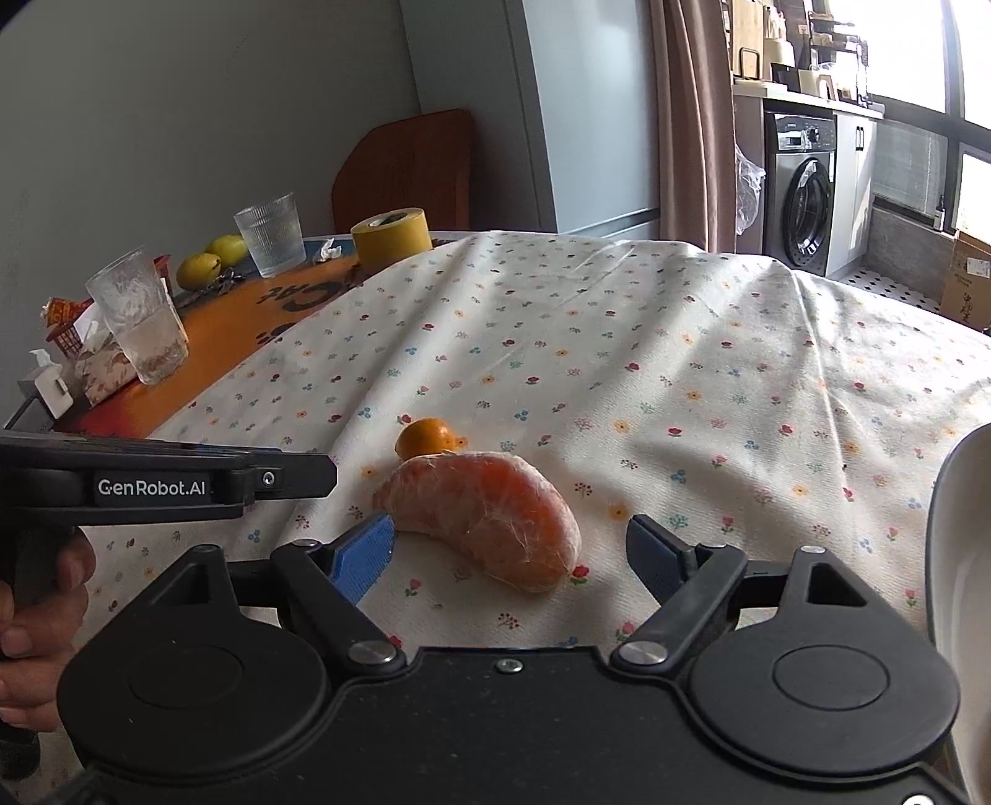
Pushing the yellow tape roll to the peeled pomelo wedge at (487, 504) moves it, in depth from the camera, closer
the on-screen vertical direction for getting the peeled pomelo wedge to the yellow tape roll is up
